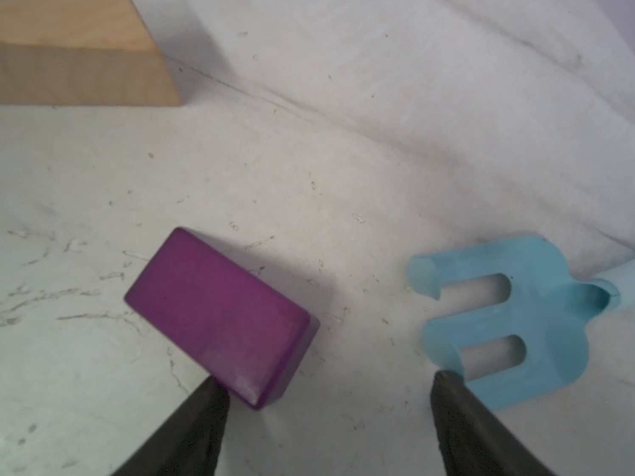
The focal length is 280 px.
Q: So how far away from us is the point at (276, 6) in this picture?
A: 13 cm
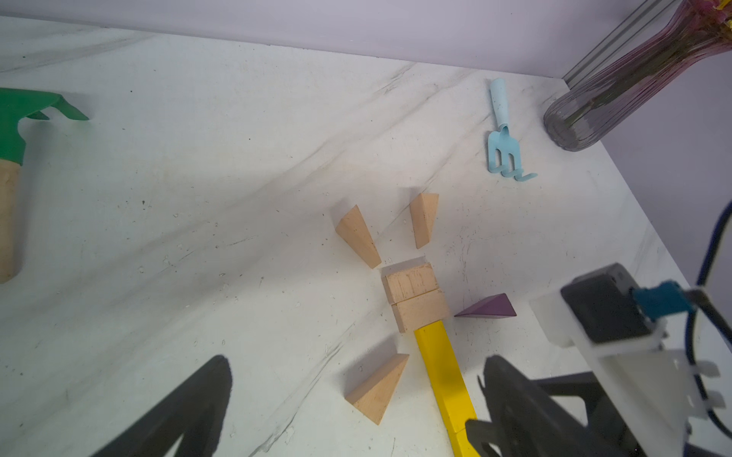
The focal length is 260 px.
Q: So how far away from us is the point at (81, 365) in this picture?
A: 19 cm
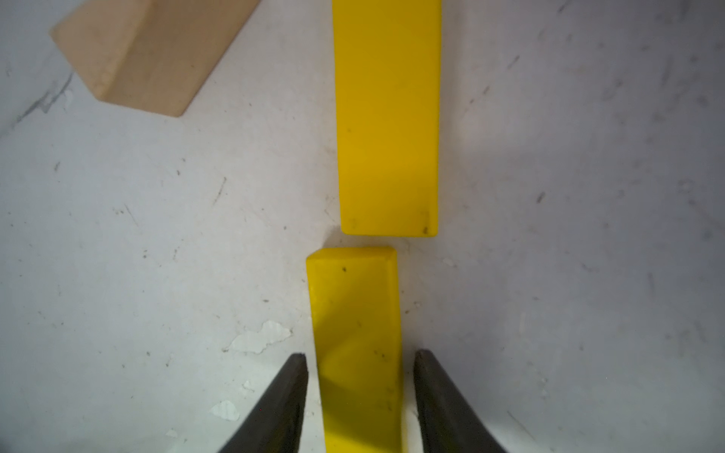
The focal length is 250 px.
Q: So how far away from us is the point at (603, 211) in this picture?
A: 7 cm
